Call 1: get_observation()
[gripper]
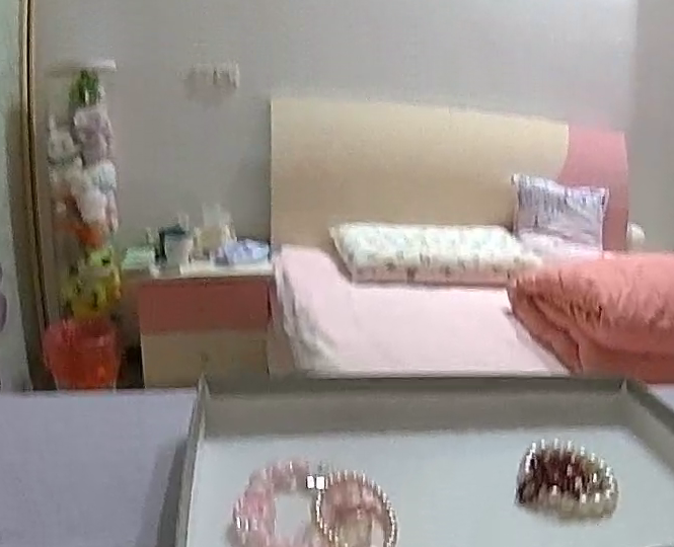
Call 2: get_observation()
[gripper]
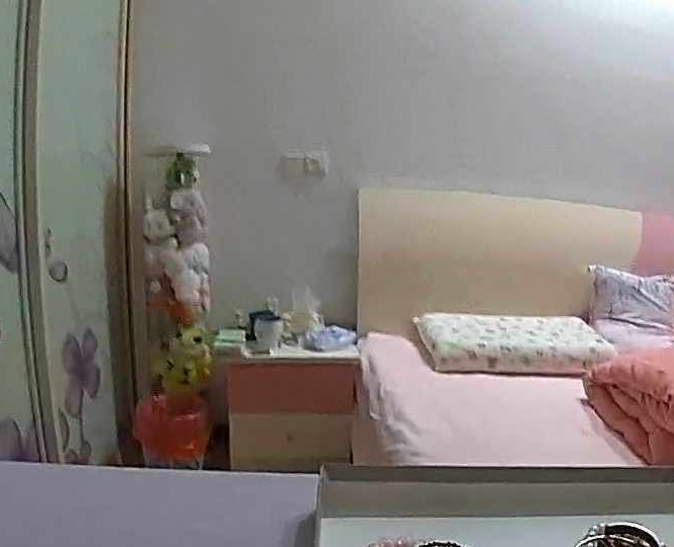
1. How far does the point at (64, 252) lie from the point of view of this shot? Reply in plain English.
The camera sees the point at (64, 252) at a depth of 1.70 meters.
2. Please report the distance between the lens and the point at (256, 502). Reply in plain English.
In camera coordinates, the point at (256, 502) has a depth of 0.46 meters.
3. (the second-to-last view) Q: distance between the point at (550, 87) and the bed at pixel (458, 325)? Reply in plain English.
A straight line from the point at (550, 87) to the bed at pixel (458, 325) would be 1.31 meters long.
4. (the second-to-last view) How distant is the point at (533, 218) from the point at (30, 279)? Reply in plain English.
A string stretched from the point at (30, 279) to the point at (533, 218) would measure 1.83 meters.
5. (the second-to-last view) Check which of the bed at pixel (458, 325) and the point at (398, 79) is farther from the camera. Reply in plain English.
Between the bed at pixel (458, 325) and the point at (398, 79), the more distant from the lens is the point at (398, 79).
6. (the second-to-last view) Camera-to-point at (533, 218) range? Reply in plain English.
The depth at the point at (533, 218) is 2.27 meters.
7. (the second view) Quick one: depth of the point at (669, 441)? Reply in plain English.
The photo places the point at (669, 441) at a depth of 1.22 meters.
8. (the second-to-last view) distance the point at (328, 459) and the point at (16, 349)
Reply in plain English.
The distance of the point at (328, 459) from the point at (16, 349) is about 1.86 meters.
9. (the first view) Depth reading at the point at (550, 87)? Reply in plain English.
The depth of the point at (550, 87) is 2.36 meters.
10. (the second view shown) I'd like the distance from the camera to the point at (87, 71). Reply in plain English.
Measured from the camera, the point at (87, 71) is 1.85 meters away.
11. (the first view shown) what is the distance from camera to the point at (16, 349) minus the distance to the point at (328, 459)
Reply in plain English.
The point at (16, 349) is more remote from the camera than the point at (328, 459) by 1.52 meters.
